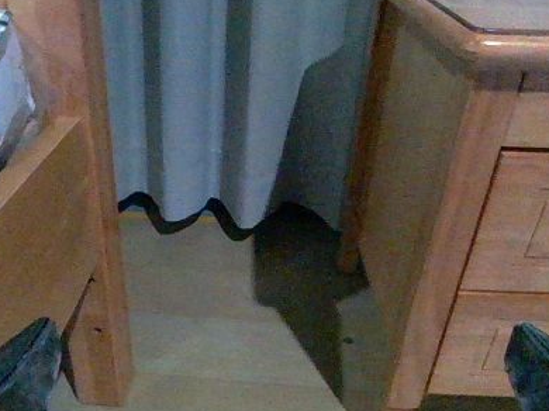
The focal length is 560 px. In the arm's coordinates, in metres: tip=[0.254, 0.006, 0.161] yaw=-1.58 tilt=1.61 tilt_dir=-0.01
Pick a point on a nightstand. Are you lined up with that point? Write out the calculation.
Nightstand: pixel (442, 201)
Going straight down, the gripper lands: below the image
Error right in the image ≈ 0.169 m
Error up in the image ≈ 0.335 m
Image right, in the arm's axes = (cos(yaw), sin(yaw)) = (cos(-1.58), sin(-1.58)) = (-0.009, -1.000)
Image up, in the arm's axes = (-sin(yaw), cos(yaw)) = (1.000, -0.009)
Move = error right × image right + error up × image up = 0.169 × (-0.009, -1.000) + 0.335 × (1.000, -0.009) = (0.333, -0.172) m
Target = tip + move = (0.254, 0.006) + (0.333, -0.172) = (0.587, -0.166) m
Length of the move = √(0.333² + (-0.172)²) = 0.375 m
Lined up (within 0.02 m)? 0.375 ≥ 0.02, so no
